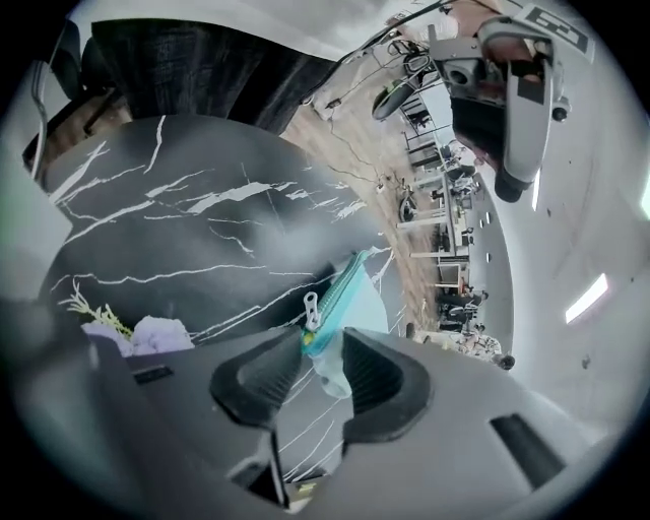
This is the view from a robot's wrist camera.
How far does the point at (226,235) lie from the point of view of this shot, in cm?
Roughly 13.2 cm from the viewpoint.
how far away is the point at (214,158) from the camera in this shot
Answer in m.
It's roughly 0.125 m from the lens.
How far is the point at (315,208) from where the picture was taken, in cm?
Depth: 20.7 cm.
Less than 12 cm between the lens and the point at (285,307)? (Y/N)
N.
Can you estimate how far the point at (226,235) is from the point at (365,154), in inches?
About 89.2 in apart.
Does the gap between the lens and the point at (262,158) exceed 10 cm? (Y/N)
Y.
